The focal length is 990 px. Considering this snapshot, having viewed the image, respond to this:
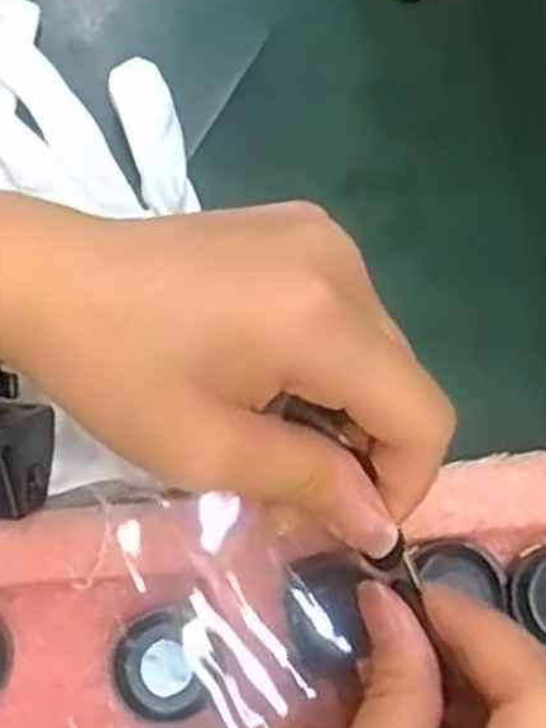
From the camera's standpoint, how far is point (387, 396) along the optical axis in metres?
0.205

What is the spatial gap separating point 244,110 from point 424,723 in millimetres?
199

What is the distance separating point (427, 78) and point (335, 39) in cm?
3.4

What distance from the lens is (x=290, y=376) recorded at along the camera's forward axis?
0.203 meters

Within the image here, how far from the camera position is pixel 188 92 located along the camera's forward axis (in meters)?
0.327

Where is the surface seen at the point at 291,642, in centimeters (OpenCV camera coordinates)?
(0.4, 7.6, 27.8)

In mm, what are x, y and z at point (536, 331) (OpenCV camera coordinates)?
(82, -11, 327)

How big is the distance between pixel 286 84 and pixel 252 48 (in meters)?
0.017

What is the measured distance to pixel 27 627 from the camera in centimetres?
27.5

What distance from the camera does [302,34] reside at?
0.338 m

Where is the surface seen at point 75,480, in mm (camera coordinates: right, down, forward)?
(-56, 33, 275)

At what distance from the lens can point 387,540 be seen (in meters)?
0.225

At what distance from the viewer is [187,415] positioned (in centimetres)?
20.9

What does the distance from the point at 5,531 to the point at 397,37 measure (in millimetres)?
209

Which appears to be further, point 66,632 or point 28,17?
point 28,17

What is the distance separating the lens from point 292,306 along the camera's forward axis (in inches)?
7.74

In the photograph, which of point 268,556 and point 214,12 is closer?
point 268,556

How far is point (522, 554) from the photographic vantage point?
294mm

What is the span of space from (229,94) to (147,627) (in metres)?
0.174

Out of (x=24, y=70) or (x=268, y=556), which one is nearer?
(x=268, y=556)

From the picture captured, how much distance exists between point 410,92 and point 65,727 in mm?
226
